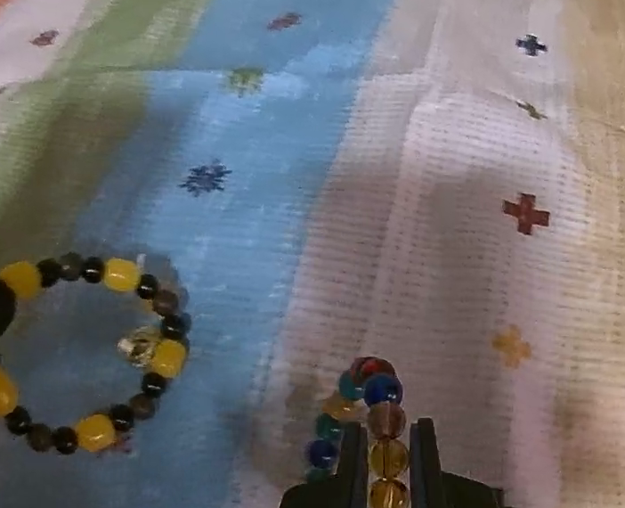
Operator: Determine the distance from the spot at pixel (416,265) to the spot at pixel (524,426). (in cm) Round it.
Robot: My estimate is 7 cm.
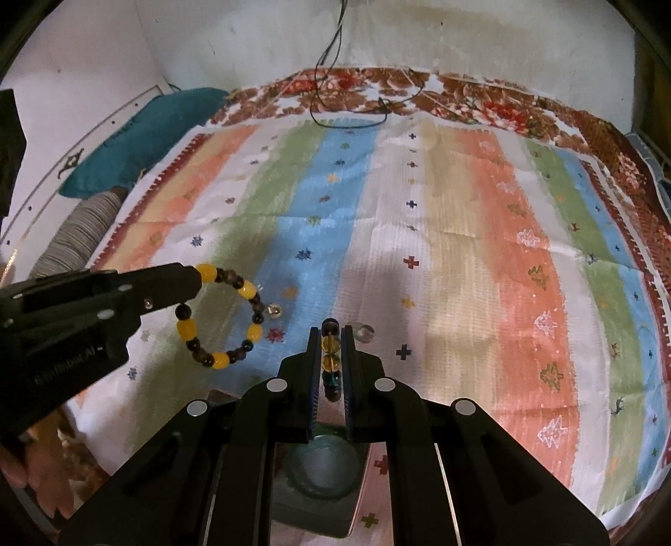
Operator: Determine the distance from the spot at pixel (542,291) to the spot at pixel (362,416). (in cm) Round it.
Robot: My estimate is 32 cm.
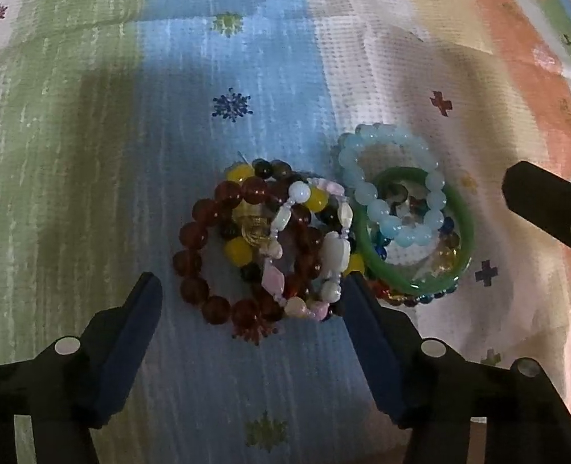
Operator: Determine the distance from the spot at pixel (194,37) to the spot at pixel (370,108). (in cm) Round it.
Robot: My estimate is 12 cm.
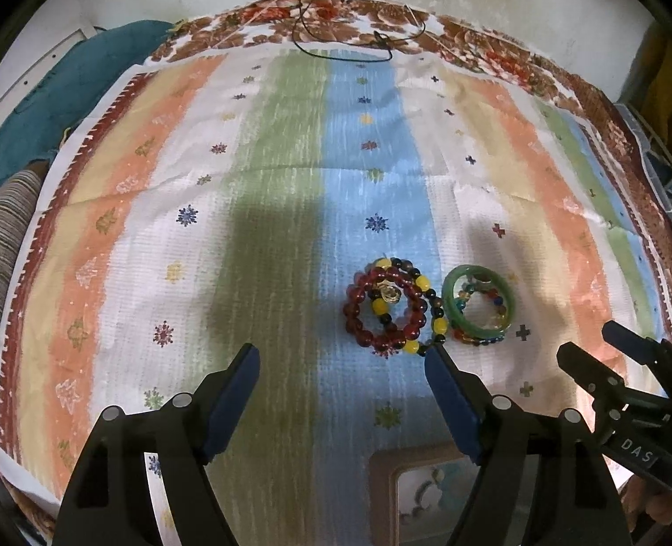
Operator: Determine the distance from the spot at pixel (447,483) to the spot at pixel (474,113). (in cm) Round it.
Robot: My estimate is 51 cm.
